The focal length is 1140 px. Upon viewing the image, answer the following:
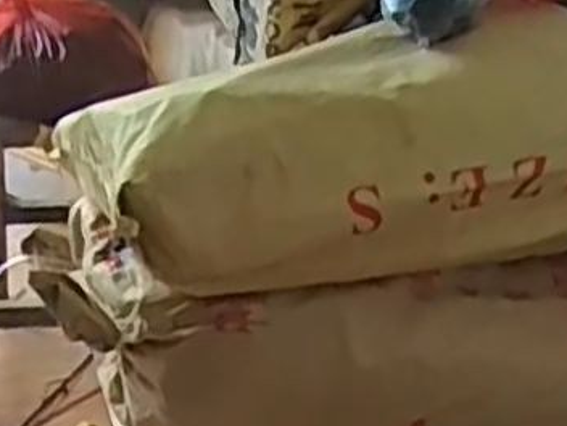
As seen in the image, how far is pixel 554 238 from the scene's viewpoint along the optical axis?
3.981 ft

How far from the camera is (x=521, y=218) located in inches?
46.04

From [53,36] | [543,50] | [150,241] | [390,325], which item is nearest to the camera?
[150,241]

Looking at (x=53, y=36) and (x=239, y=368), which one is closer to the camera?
(x=239, y=368)

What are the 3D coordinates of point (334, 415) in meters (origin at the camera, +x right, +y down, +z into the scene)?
(0.049, 0.198, 1.123)

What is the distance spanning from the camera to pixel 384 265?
3.676 ft

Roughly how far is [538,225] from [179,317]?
39.1cm

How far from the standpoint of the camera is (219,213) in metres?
1.024

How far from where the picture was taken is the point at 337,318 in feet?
3.591

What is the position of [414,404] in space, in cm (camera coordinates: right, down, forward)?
(12.9, 18.8, 113.1)

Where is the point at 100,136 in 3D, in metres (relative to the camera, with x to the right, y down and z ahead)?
(-0.191, -0.080, 1.178)

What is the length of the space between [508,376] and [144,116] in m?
0.445

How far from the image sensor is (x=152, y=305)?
1.072 m

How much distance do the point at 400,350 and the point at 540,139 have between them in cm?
25.6

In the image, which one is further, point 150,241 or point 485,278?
point 485,278

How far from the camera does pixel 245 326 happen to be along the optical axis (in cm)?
107.9

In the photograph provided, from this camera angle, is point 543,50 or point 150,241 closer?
point 150,241

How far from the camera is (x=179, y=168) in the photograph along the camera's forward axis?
99.9 centimetres

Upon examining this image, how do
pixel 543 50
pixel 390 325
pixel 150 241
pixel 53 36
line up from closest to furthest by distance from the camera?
pixel 150 241, pixel 390 325, pixel 543 50, pixel 53 36

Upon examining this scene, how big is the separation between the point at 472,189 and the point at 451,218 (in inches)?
1.37

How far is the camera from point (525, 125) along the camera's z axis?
3.775 ft

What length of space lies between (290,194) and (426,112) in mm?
183

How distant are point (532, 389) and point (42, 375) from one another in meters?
0.980
